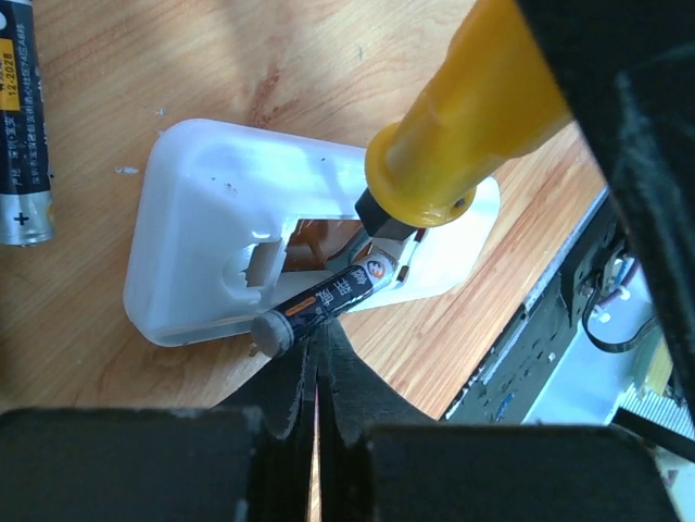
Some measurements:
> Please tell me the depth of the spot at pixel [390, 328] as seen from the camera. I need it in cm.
around 19.2 centimetres
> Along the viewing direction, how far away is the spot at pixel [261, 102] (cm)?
around 11.4 centimetres
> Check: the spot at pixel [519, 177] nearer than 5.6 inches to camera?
no
